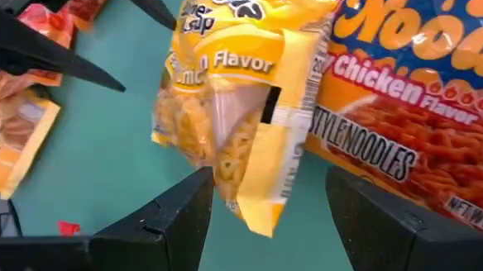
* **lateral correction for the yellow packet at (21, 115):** left
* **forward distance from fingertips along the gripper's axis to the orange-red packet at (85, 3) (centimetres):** 20.5
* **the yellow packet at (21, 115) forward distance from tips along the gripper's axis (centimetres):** 18.2
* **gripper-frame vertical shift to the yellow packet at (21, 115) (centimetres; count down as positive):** 2.4
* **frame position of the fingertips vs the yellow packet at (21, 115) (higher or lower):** lower
